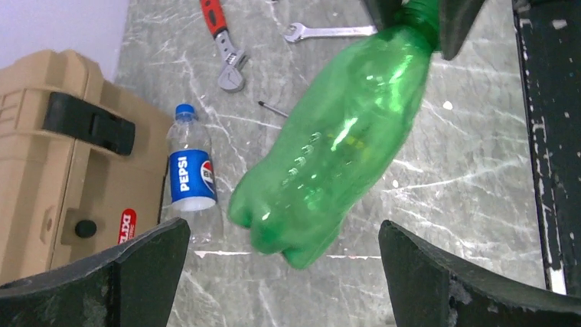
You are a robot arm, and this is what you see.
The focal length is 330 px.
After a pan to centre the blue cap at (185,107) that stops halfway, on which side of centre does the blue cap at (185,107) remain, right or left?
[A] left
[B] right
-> A
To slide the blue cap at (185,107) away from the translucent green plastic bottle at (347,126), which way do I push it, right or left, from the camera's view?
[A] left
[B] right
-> A
